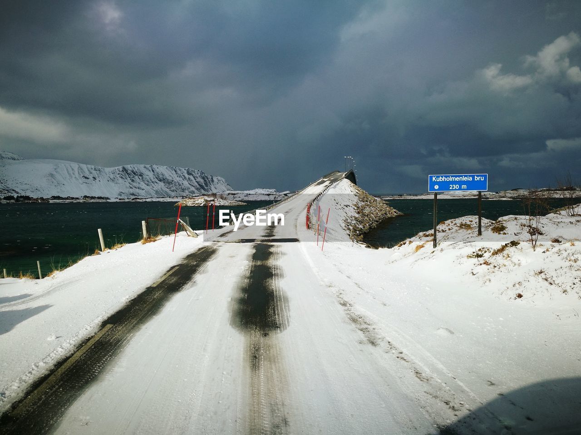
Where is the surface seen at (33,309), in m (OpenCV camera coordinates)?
(-5.91, 2.11, 6.69)

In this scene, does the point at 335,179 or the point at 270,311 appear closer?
the point at 270,311

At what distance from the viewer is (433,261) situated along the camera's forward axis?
946cm

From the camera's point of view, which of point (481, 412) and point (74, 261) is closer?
point (481, 412)

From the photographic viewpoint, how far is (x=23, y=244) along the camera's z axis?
104ft

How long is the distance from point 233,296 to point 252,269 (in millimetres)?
2705

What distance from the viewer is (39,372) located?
4152 mm

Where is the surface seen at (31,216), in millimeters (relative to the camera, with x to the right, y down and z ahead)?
(-66768, -176, 75000)

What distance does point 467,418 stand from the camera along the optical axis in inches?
126

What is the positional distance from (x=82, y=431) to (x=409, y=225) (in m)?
41.4

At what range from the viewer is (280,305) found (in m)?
6.82

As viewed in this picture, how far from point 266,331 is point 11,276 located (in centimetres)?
1824

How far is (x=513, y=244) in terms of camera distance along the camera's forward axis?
809 centimetres

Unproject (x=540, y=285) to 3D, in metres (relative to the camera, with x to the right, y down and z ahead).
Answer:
(5.47, 1.49, 6.36)

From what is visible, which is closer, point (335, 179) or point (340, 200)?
point (340, 200)

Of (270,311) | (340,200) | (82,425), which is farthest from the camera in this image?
(340,200)

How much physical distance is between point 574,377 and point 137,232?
150 feet

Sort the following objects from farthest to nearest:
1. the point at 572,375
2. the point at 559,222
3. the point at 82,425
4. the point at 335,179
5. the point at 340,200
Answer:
the point at 335,179 > the point at 340,200 > the point at 559,222 > the point at 572,375 > the point at 82,425

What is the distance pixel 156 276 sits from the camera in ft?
30.3

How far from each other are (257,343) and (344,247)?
33.4 feet

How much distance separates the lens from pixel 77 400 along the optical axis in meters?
3.57

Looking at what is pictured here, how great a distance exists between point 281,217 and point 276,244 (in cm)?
1260

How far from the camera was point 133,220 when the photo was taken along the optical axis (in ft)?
209
